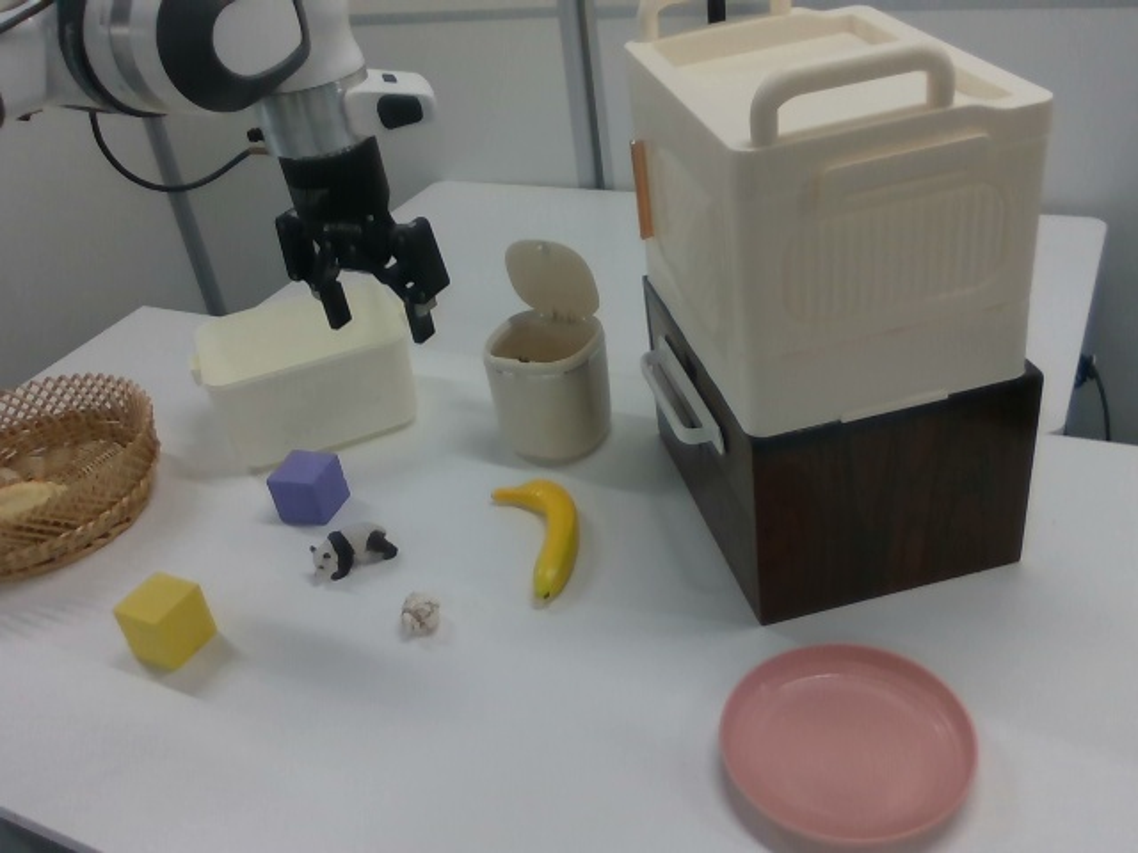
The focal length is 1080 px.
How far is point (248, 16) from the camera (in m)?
0.676
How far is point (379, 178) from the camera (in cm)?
82.6
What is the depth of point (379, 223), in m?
0.831
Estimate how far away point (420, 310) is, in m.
0.862
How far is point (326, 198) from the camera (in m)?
0.806
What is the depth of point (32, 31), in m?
0.695
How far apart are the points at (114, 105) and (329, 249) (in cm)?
19.0
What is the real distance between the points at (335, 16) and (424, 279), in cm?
19.7
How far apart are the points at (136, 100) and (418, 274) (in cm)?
23.1
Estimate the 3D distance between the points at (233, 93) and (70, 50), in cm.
11.4
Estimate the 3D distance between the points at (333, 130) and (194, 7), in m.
0.140
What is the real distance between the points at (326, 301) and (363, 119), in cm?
18.2
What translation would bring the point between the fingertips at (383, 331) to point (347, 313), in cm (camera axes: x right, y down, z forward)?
-3.5, -1.7, 2.3
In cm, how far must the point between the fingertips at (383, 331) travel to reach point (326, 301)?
5.4
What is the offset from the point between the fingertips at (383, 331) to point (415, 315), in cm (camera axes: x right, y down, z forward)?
3.3, -0.9, -4.4
